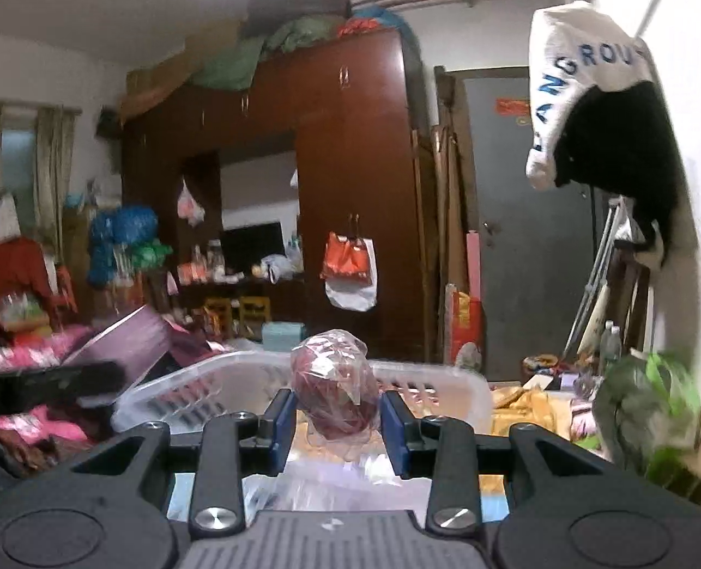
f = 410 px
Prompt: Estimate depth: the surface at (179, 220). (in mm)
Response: 3033 mm

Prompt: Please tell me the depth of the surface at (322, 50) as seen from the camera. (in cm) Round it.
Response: 237 cm

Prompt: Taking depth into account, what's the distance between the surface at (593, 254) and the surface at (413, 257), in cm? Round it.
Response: 118 cm

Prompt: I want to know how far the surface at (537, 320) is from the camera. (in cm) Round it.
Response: 239 cm

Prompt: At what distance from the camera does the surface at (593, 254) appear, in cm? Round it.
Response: 225 cm

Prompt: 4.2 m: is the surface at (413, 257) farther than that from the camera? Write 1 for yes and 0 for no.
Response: 0

